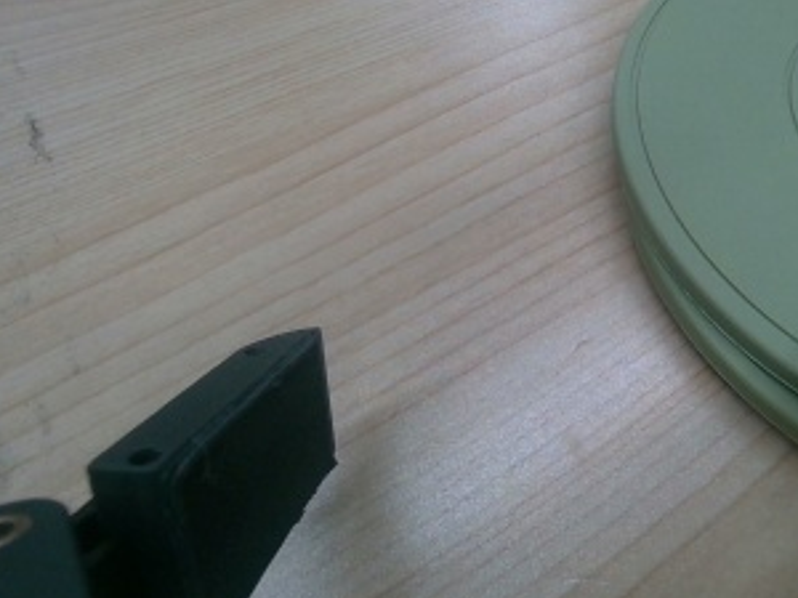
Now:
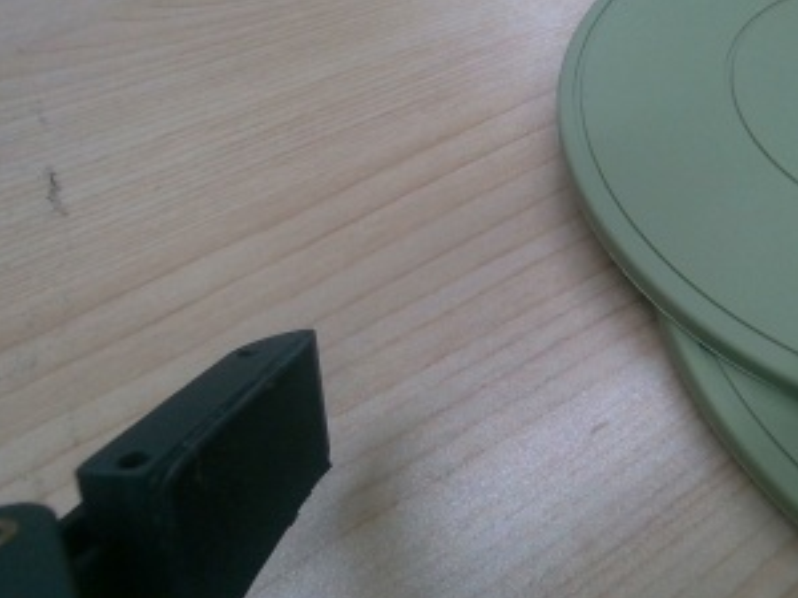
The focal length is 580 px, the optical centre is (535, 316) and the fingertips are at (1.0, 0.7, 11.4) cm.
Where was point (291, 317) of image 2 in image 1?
[285, 254]
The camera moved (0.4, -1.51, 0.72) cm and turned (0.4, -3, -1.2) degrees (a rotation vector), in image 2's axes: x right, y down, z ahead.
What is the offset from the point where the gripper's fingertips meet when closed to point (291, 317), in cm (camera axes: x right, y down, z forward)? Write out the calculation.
In image 1: (285, 254)
Lens distortion: small
Without the rotation = (285, 254) rotated by (-0.4, 3, 1.2) degrees = (322, 255)
Disparity in y = 255 − 317 = -62 px
Pixels from centre = 255 − 316 = -61 px
Depth = (focal length × move down − pixels from centre × move ahead) ÷ disparity = (580 × (-1.51) − (-61) × 0.72) ÷ (-62) = (-875.8 − (-43.92)) ÷ (-62) = -831.88 ÷ (-62) = 13.4 cm
Right of the camera = (x − centre x) × depth ÷ focal length = (291 − 535) × 13.4 ÷ 580 = -5.6 cm
Down from the camera = (y − centre y) × depth ÷ focal length = (317 − 316) × 13.4 ÷ 580 = 0.0 cm
Offset = (right, down, depth) − fingertips = (-5.6, 0.0, 13.4) − (1.0, 0.7, 11.4) = (-6.6, -0.7, 2.0) cm
Between the fingers? no
